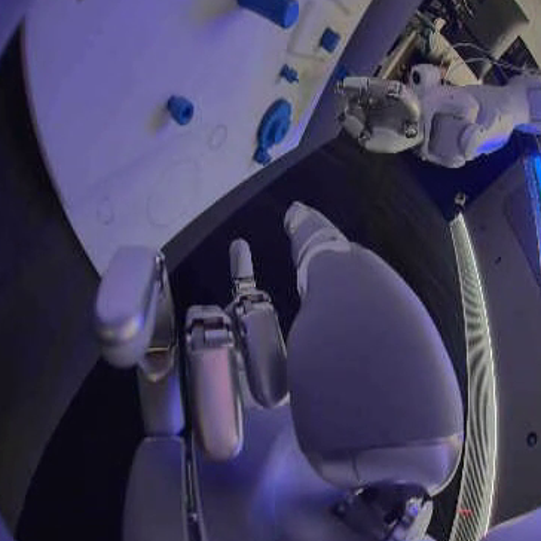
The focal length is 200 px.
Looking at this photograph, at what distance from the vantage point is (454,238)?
6.084 feet

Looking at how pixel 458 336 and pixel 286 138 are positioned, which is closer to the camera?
pixel 286 138

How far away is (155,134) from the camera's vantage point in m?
0.11

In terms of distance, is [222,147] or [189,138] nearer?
[189,138]

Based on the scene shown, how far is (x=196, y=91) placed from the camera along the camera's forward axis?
0.12 m

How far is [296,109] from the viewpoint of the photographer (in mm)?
281

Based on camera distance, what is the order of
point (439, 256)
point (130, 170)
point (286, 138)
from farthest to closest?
point (439, 256), point (286, 138), point (130, 170)

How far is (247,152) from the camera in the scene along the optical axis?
252 mm

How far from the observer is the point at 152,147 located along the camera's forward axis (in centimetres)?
11.6

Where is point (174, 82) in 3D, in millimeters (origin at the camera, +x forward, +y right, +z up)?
(99, -62, 94)

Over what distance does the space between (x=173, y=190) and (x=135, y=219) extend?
4.2 centimetres

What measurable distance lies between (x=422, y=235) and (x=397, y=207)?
1.127ft

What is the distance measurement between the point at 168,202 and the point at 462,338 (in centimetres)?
195.3

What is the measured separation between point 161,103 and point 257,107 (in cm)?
13.3

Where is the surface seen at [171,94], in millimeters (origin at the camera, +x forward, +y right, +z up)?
(104, -66, 91)

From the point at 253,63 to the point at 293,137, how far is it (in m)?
0.22

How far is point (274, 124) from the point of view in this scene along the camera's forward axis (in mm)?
234

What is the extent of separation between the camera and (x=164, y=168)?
0.15 m

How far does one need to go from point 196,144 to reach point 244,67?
0.227ft

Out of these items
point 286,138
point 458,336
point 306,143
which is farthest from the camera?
point 458,336

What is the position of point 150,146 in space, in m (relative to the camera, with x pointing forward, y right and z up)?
(0.114, -0.081, 0.067)

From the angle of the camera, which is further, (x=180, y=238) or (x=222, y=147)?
(x=180, y=238)

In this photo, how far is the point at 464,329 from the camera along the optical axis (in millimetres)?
1112
